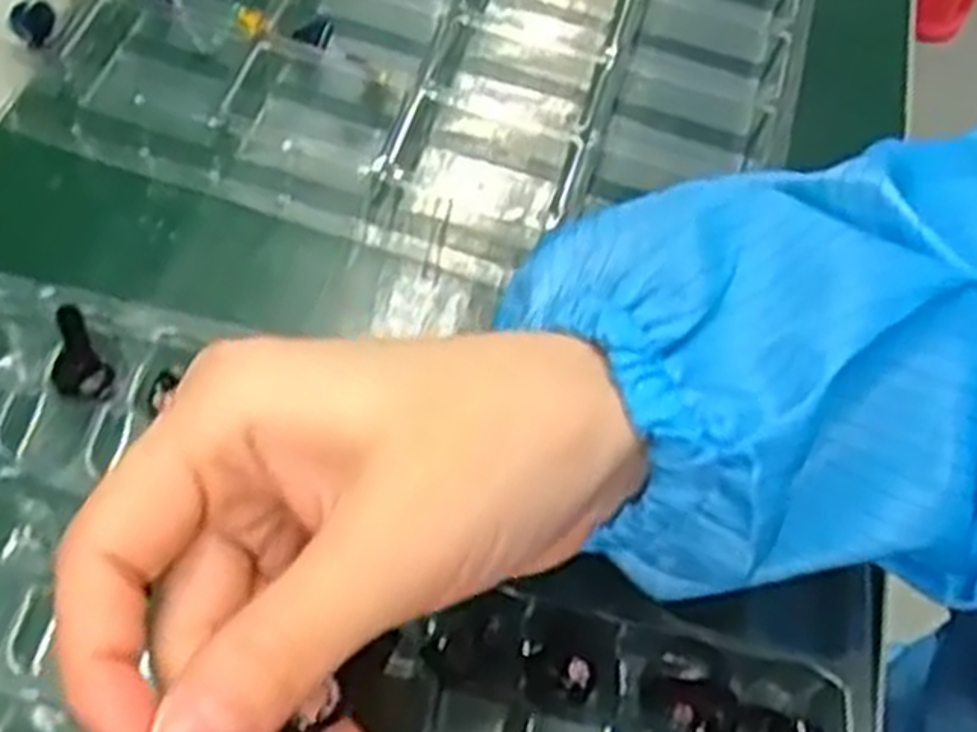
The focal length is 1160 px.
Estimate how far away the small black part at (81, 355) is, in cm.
31.9
